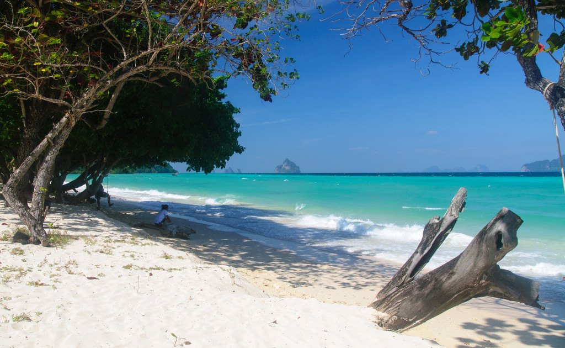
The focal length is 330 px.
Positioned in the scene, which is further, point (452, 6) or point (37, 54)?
point (37, 54)

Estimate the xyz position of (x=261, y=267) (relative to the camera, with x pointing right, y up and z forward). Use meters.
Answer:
(-0.48, -2.12, 7.48)

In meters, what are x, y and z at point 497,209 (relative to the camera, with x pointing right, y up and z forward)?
(13.65, -2.23, 20.83)

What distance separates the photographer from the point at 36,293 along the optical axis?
12.3ft

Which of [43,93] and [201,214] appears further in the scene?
[201,214]

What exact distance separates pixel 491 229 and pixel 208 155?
32.1 feet

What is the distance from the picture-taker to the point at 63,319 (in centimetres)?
324

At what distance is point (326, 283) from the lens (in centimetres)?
655

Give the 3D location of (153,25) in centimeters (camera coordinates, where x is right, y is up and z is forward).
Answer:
(-326, 375, 830)

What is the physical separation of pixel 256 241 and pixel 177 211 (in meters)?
9.83

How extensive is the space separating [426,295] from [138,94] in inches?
360

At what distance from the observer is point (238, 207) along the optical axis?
2178 cm

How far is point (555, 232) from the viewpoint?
1296 cm

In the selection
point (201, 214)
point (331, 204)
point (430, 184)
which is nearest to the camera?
point (201, 214)

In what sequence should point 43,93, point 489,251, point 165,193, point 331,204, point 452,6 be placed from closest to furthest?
point 489,251
point 452,6
point 43,93
point 331,204
point 165,193

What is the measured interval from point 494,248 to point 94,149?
38.9 ft

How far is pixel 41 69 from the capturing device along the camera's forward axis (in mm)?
6016

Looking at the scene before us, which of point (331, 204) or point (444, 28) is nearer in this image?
point (444, 28)

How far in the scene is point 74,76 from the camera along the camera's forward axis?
7340 mm

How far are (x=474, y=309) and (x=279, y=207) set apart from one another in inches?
687

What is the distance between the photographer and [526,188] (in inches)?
1565

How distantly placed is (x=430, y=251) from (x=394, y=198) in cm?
2647

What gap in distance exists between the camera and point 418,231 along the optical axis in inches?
500
